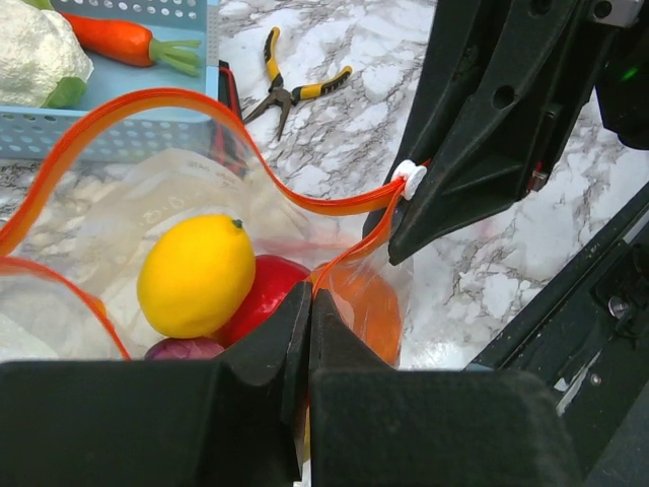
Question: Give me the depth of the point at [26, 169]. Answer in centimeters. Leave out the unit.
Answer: 37

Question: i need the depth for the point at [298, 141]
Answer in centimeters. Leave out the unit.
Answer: 46

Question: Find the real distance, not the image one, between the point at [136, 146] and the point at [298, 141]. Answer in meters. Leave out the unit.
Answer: 0.17

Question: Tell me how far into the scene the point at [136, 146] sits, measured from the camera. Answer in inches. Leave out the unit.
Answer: 15

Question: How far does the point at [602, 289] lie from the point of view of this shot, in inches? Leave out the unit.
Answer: 19

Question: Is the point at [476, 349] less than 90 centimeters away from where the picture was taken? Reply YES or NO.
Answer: YES

